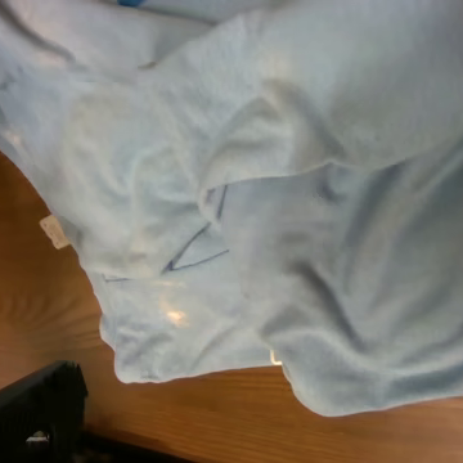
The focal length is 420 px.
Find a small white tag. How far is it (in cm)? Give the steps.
Location: (52, 226)
Edges: (46, 217), (61, 247)
Span in pixels = sqrt((61 - 46)**2 + (247 - 217)**2) = 34 px
Physical span ~ 2.6 cm
Distance from the camera = focal length * physical span / span in pixels = 420 * 2.6 / 34 = 32.1 cm
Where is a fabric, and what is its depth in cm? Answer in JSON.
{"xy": [302, 162], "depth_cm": 18.2}
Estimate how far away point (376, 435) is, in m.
0.28
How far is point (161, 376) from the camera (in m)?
0.33
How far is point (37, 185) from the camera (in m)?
0.30
